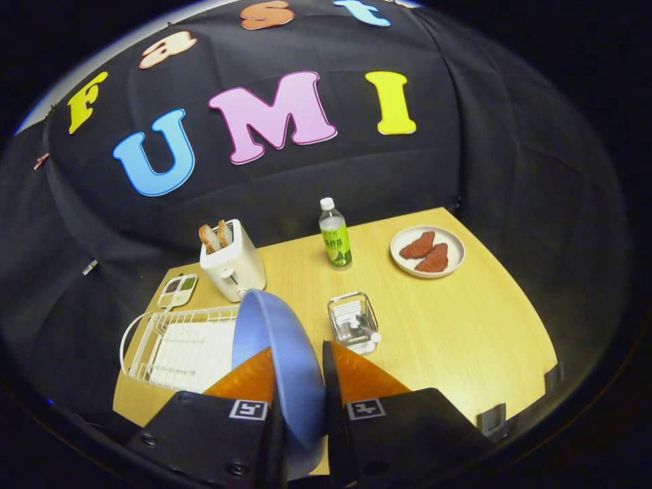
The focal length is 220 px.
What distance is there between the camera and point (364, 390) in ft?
0.255

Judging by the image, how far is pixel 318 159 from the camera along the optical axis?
681mm

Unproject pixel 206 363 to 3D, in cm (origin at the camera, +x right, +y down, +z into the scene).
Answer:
(-26.8, 31.2, 38.4)

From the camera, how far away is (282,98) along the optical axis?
0.532 m

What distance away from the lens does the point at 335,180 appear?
28.94 inches

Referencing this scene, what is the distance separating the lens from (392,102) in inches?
23.48

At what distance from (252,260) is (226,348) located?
0.869 ft

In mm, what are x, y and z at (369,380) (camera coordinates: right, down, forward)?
(22, 74, 86)

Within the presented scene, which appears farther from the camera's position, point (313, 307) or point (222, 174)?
point (222, 174)

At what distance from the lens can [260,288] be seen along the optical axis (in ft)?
1.890

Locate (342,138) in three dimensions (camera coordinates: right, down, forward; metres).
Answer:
(0.060, -0.396, 0.651)

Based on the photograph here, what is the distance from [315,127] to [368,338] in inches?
26.54

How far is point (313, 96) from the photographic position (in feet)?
1.788

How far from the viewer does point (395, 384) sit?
0.263 feet

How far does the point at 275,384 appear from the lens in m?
0.082

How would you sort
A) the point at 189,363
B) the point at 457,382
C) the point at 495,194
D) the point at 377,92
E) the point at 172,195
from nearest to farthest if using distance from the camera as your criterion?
the point at 457,382, the point at 189,363, the point at 377,92, the point at 172,195, the point at 495,194

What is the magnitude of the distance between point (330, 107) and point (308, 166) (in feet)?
0.798

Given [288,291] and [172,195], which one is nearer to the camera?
[288,291]

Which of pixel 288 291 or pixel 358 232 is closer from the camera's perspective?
pixel 288 291

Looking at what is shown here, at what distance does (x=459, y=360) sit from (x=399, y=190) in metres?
0.696

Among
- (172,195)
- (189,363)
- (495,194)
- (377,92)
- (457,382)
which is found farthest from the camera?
(495,194)

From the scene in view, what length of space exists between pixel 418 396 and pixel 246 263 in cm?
51.6

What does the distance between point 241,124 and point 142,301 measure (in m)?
1.053
